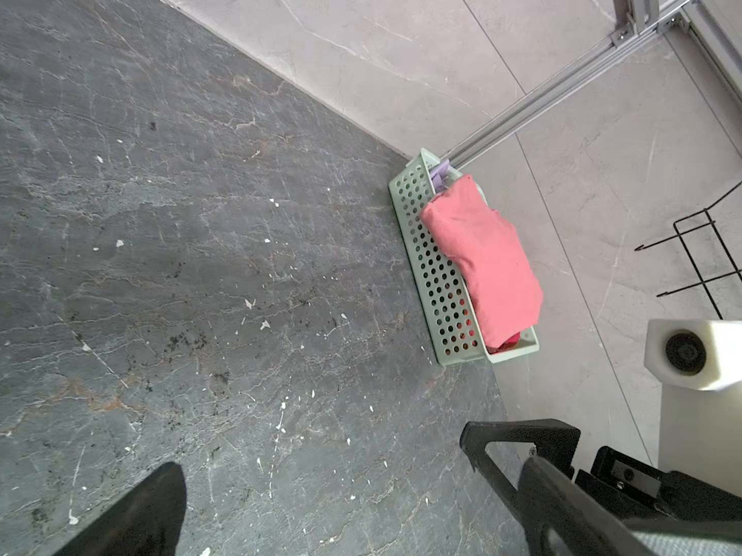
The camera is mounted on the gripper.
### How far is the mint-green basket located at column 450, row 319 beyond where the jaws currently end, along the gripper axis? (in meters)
0.377 meters

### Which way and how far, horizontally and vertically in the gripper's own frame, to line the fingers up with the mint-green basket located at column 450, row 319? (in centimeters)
right: 15.1 centimeters, down: 17.7 centimeters

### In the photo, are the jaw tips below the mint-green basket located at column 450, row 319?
yes

